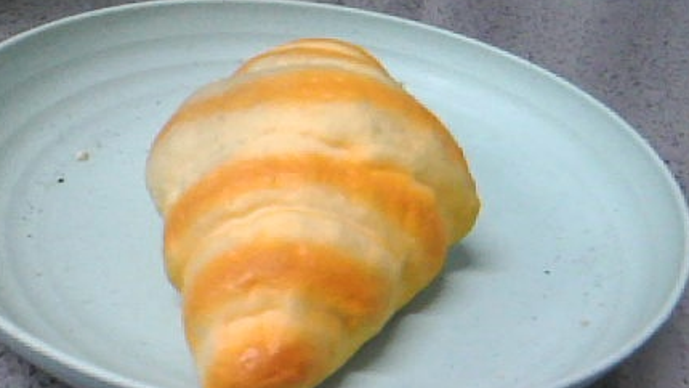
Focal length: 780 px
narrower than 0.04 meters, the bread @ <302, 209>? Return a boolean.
false

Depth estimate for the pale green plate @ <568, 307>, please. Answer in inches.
It's roughly 8.3 inches from the lens.

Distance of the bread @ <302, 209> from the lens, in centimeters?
Estimated at 16.9 centimeters.

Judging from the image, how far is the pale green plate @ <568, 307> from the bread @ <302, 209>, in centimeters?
The distance is about 8.3 centimeters.

